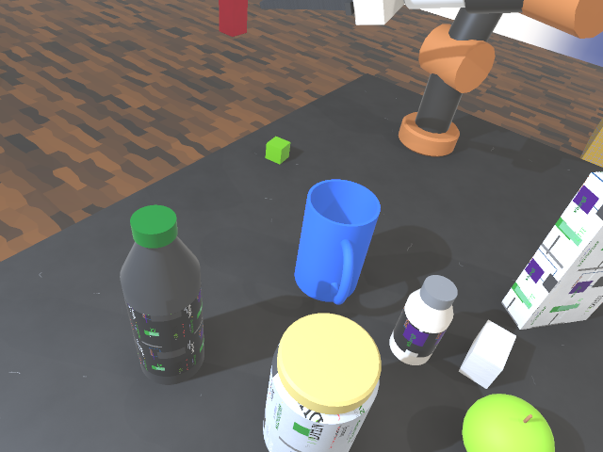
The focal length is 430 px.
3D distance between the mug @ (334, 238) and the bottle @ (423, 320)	11.0cm
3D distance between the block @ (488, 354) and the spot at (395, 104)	58.8cm
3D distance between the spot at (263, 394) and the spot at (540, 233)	46.1cm
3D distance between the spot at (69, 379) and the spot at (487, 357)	38.0cm
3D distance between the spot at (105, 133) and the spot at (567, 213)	219.8cm
